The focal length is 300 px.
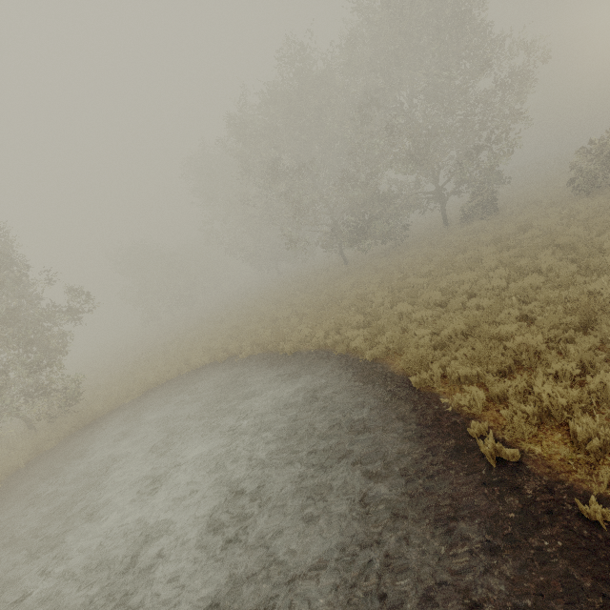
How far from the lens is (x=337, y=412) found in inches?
301

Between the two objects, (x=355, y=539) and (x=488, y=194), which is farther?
(x=488, y=194)

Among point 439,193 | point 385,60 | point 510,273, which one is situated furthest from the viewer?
point 439,193

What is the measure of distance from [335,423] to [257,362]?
6933 mm

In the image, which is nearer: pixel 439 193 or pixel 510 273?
pixel 510 273

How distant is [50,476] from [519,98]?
31.0 m

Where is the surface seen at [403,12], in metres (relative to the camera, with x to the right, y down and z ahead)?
(5.51, -16.31, 17.03)

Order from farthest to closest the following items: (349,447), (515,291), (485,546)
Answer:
(515,291)
(349,447)
(485,546)

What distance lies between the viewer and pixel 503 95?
19.7m

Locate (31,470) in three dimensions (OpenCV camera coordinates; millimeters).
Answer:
(-10898, 6599, 12172)

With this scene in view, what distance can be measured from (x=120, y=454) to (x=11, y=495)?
14.1 ft

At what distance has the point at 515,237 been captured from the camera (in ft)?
48.3

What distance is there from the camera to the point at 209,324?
26531 millimetres

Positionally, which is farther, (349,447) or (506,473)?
(349,447)

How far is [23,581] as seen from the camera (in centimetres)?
650

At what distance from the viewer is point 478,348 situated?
6523 millimetres

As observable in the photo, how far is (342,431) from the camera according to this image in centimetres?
689

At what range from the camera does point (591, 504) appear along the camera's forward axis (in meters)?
3.59

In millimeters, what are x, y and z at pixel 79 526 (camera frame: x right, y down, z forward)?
(-5575, 5480, 7543)

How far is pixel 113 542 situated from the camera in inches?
257
